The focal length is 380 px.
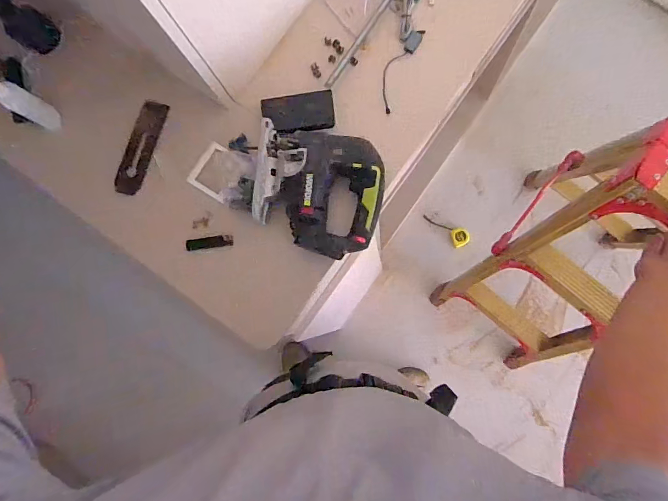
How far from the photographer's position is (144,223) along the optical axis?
2.336 feet

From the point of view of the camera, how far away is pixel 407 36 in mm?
693

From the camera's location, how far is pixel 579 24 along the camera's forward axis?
5.598 feet

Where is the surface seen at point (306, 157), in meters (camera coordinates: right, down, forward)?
(-0.042, -0.148, 0.617)

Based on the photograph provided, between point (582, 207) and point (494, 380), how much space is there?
1004 mm

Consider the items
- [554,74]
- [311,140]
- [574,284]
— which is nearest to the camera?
[311,140]

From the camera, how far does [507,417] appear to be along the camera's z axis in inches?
58.99

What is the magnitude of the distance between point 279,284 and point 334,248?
0.230m

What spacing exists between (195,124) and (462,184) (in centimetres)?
113.4

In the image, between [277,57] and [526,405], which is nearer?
[277,57]

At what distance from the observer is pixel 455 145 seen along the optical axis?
1505 millimetres

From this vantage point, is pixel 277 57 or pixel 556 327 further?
pixel 556 327

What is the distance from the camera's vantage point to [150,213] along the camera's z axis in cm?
71.4

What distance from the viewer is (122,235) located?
0.711m

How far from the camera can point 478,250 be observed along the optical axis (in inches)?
61.58

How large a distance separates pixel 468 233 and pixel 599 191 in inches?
32.24

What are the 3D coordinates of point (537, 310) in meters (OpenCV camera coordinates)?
(0.816, 0.239, 1.484)

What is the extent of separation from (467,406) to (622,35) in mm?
1684

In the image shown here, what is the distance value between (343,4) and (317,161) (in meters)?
0.354

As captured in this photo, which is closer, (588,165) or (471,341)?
(588,165)

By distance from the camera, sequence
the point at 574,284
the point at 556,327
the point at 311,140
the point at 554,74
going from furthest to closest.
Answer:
the point at 554,74, the point at 556,327, the point at 574,284, the point at 311,140

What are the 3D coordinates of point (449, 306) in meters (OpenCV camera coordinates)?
(0.489, 0.239, 1.596)

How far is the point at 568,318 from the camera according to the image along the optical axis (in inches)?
55.02
